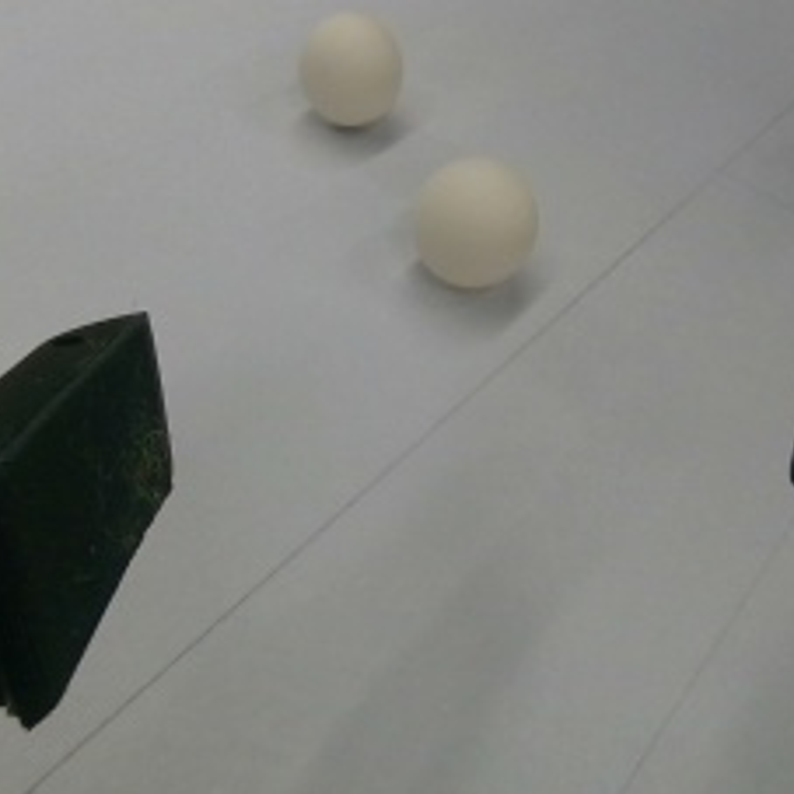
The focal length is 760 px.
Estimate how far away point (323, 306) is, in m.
0.24
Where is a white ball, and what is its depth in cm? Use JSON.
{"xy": [355, 57], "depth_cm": 27.2}
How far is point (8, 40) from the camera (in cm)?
31.9
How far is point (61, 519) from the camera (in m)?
0.07
